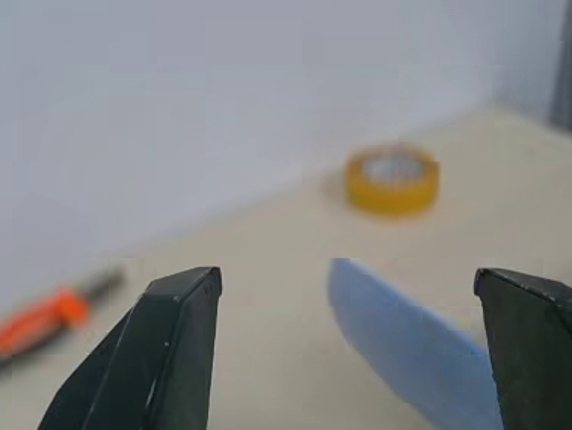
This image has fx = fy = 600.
Operator: How far does the spot at pixel (399, 163) lie from the point of view of this shot?
(A) 136.4 centimeters
(B) 68.2 centimeters
Robot: (B) 68.2 centimeters
Operator: From this vantage point, how far off is the spot at pixel (145, 349)?
(A) 7.0 centimeters
(B) 4.2 centimeters
Robot: (A) 7.0 centimeters
Operator: For the spot at pixel (491, 91) and the spot at pixel (515, 388), which is farther from the camera?
(A) the spot at pixel (515, 388)
(B) the spot at pixel (491, 91)
Robot: (B) the spot at pixel (491, 91)
Operator: Depth to the spot at pixel (166, 325), please.
(A) 12.4 centimeters
(B) 7.3 centimeters
Robot: (B) 7.3 centimeters
Operator: Along the viewing direction, how far away is the spot at pixel (123, 272)?
(A) 58.3 centimeters
(B) 38.4 centimeters
Robot: (A) 58.3 centimeters
Operator: For the log: distance between the spot at pixel (123, 272) and the spot at pixel (61, 356)?
(A) 3.5 centimeters
(B) 6.3 centimeters
(C) 11.3 centimeters
Robot: (C) 11.3 centimeters
Operator: Using depth, how far is the spot at pixel (399, 163) from the spot at pixel (145, 349)?
(A) 125.2 centimeters
(B) 63.4 centimeters
(C) 488.3 centimeters
(D) 247.3 centimeters
Robot: (B) 63.4 centimeters
Operator: What is the depth value of the spot at pixel (61, 356)?
(A) 11.9 centimeters
(B) 24.2 centimeters
(C) 49.1 centimeters
(D) 99.7 centimeters
Robot: (C) 49.1 centimeters
